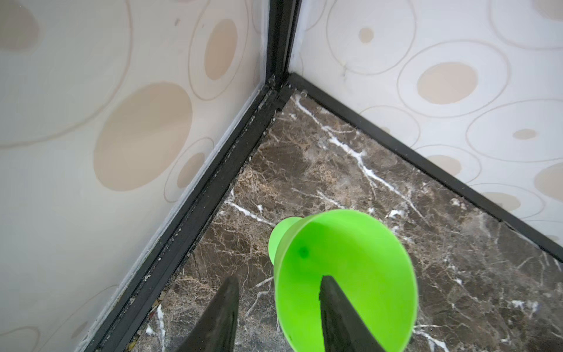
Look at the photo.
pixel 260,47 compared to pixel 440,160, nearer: Pixel 260,47.
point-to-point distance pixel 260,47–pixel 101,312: 0.41 m.
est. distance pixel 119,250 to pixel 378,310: 0.27 m.
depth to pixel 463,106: 0.25 m.
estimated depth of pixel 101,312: 0.26 m.
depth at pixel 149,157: 0.19 m.
